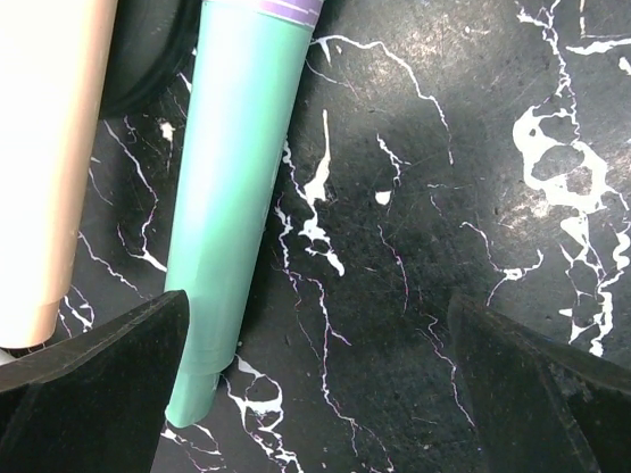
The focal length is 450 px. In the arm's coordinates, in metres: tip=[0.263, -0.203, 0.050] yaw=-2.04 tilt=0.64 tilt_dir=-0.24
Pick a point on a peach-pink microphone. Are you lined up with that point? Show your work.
Peach-pink microphone: at (36, 146)
Where the gripper would land, going straight down: (333, 273)
Offset right in the image ≈ -0.089 m
Offset up in the image ≈ 0.051 m
Image right, in the arm's axes = (cos(yaw), sin(yaw)) = (cos(-2.04), sin(-2.04)) = (-0.452, -0.892)
Image up, in the arm's axes = (-sin(yaw), cos(yaw)) = (0.892, -0.452)
Move = offset right × image right + offset up × image up = -0.089 × (-0.452, -0.892) + 0.051 × (0.892, -0.452) = (0.086, 0.056) m
Goal = tip + move = (0.263, -0.203) + (0.086, 0.056) = (0.349, -0.147) m
Length of the move = √(0.086² + 0.056²) = 0.103 m
Lined up (within 0.02 m)? 0.103 ≥ 0.02, so no
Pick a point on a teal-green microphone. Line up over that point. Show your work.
Teal-green microphone: at (235, 167)
Where the gripper would land, going straight down: (333, 273)
Offset right in the image ≈ -0.028 m
Offset up in the image ≈ 0.045 m
Image right, in the arm's axes = (cos(yaw), sin(yaw)) = (cos(-2.04), sin(-2.04)) = (-0.452, -0.892)
Image up, in the arm's axes = (-sin(yaw), cos(yaw)) = (0.892, -0.452)
Move = offset right × image right + offset up × image up = -0.028 × (-0.452, -0.892) + 0.045 × (0.892, -0.452) = (0.053, 0.005) m
Goal = tip + move = (0.263, -0.203) + (0.053, 0.005) = (0.316, -0.198) m
Length of the move = √(0.053² + 0.005²) = 0.053 m
Lined up already (within 0.02 m)? 0.053 ≥ 0.02, so no
